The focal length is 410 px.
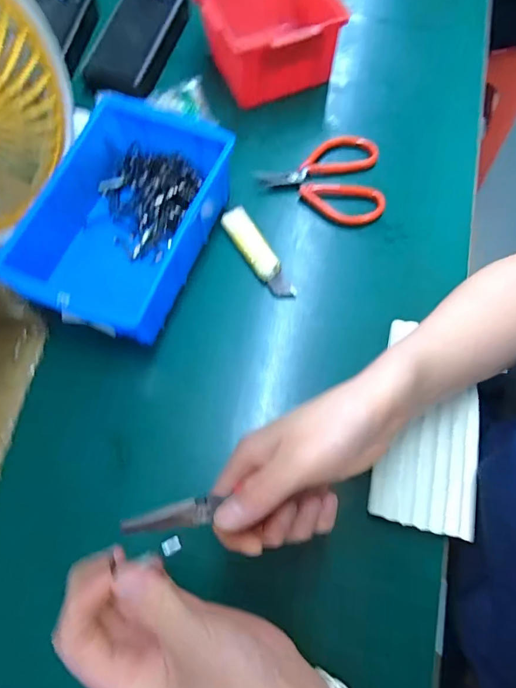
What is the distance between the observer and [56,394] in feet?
1.16

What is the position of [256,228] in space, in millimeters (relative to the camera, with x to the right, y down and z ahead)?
(-1, -111, 401)

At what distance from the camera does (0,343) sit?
36.1cm

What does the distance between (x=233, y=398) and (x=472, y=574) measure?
230 mm

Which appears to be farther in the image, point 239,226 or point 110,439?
point 239,226

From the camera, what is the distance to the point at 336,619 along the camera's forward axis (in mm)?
292

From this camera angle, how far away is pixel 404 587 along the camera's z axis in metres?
0.30

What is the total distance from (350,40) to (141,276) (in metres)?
0.38

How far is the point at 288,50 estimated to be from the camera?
413 millimetres

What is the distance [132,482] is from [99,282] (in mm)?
173

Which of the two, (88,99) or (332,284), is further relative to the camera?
(88,99)

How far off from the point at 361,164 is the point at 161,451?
346 millimetres

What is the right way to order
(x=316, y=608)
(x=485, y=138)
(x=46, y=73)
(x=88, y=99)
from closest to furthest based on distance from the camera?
(x=316, y=608) < (x=46, y=73) < (x=88, y=99) < (x=485, y=138)

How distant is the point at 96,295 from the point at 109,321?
0.03 metres

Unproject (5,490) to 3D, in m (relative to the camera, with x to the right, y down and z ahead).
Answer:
(-0.206, 0.120, 0.325)

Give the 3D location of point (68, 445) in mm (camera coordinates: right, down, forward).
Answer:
(-162, 87, 341)

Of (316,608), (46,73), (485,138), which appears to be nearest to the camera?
(316,608)

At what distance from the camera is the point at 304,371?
0.36 metres

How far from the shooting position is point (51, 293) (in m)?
0.32

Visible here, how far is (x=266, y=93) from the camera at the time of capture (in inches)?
17.99

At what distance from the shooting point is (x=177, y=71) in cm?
51.2

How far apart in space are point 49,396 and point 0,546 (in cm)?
12.2

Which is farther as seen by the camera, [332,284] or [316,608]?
[332,284]
